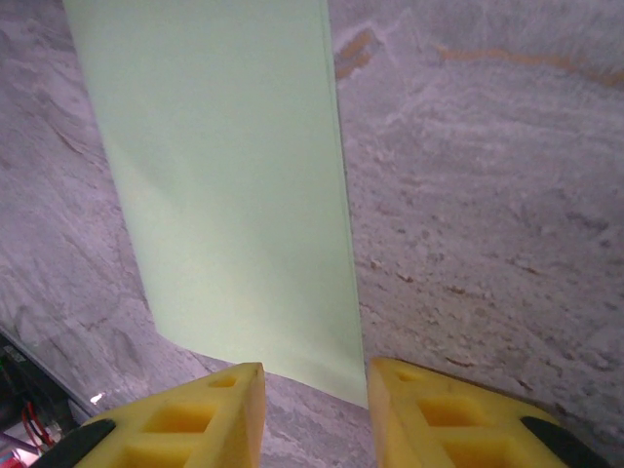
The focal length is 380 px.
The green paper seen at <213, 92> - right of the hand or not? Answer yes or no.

No

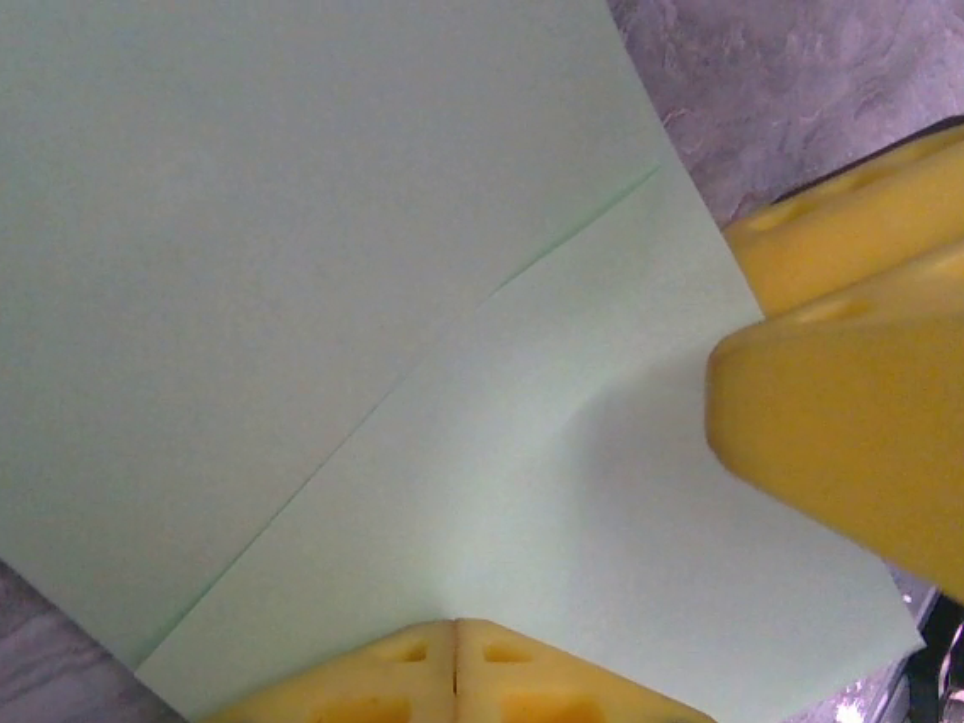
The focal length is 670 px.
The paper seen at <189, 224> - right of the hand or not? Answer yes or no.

No

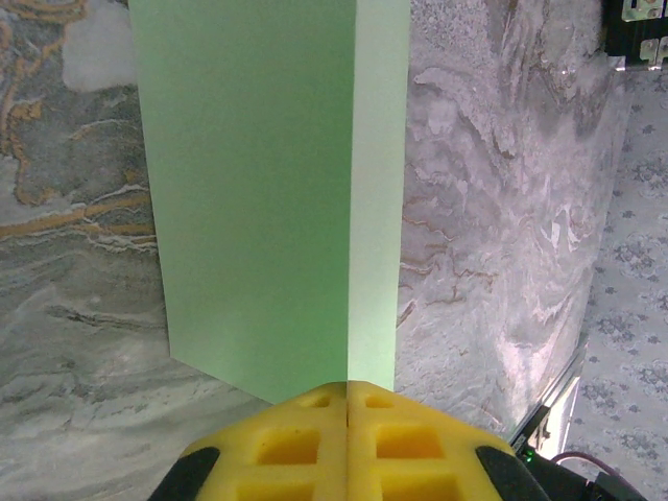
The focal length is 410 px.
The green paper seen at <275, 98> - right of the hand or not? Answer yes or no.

No

